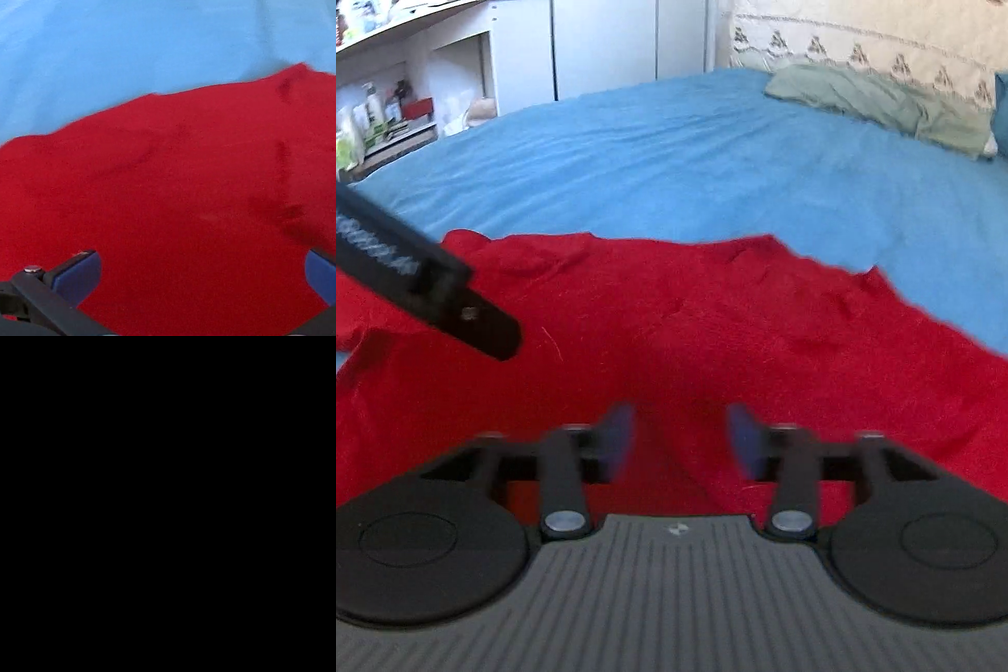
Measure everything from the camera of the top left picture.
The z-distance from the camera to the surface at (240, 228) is 18.2 centimeters.
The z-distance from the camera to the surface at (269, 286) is 16.4 centimeters.
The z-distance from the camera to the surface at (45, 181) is 19.4 centimeters.
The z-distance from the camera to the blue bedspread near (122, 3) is 30.5 centimeters.
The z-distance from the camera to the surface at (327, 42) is 29.4 centimeters.
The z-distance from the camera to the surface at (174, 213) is 18.6 centimeters.
